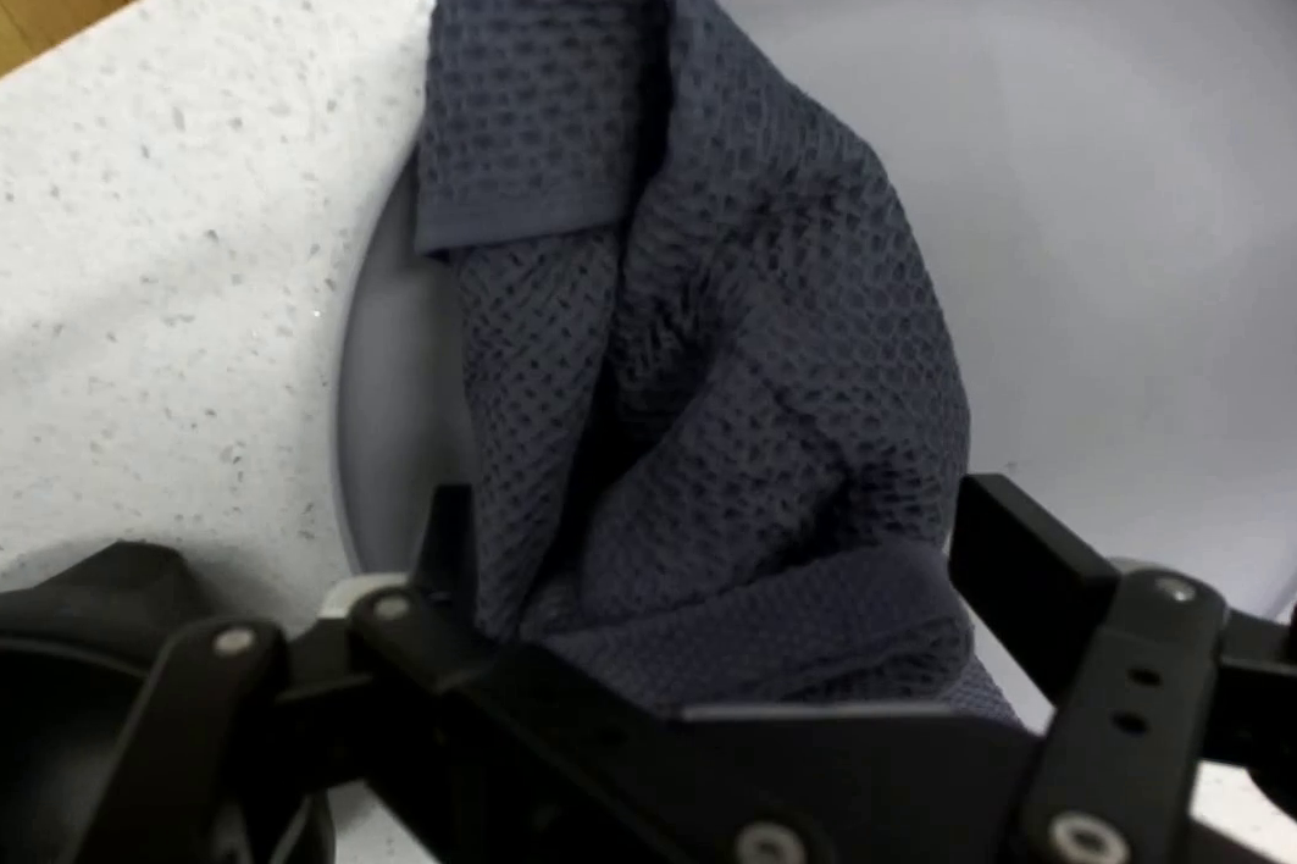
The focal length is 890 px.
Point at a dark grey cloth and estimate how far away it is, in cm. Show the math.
Position in the image: (715, 386)
Opposite edges: (466, 386), (941, 321)
Apparent span = √((941 − 466)² + (386 − 321)²) = 479 px
Physical span ≈ 9.9 cm
Distance from the camera = focal length × physical span ÷ apparent span = 890 × 9.9 ÷ 479 = 18.4 cm
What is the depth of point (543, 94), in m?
0.16
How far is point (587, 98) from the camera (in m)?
0.17
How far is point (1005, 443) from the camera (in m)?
0.23
